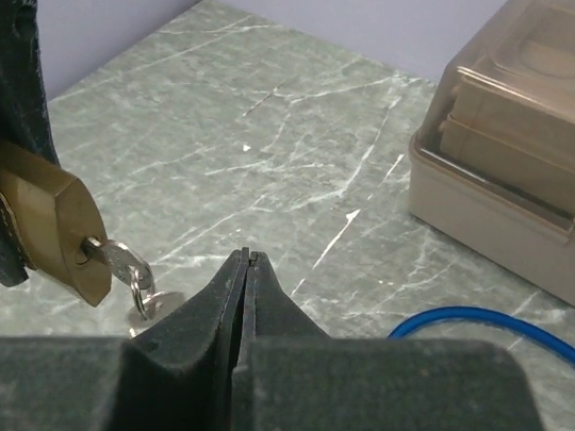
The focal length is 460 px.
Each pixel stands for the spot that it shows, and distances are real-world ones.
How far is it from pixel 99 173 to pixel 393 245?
0.393 meters

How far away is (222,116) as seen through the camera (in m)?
0.673

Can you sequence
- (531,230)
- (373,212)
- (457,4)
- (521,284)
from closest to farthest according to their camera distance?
(531,230), (521,284), (373,212), (457,4)

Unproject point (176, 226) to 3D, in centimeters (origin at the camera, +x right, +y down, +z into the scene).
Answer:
(-13.6, 1.3, 55.8)

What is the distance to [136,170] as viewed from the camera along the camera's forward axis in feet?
2.010

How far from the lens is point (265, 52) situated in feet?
2.498

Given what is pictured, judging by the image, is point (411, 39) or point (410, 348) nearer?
point (410, 348)

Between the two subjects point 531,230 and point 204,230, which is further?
point 204,230

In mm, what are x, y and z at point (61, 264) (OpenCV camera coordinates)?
(-66, 14, 132)

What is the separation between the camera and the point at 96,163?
624 millimetres

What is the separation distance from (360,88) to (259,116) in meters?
0.162

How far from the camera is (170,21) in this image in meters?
0.827

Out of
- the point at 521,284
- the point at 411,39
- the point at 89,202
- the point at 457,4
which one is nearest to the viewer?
the point at 89,202

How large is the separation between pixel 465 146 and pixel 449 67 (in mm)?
80

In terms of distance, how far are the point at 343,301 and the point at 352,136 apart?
0.250 metres

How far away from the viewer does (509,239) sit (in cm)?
47.1

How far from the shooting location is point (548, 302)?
0.491 m

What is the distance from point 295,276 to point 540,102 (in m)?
0.287

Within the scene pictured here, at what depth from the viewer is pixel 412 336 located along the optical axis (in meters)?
0.472

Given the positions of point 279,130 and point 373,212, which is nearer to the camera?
point 373,212

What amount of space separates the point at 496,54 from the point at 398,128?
243mm

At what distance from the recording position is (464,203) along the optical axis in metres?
0.475

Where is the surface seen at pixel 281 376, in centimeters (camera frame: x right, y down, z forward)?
(0.0, 1.1, 3.2)
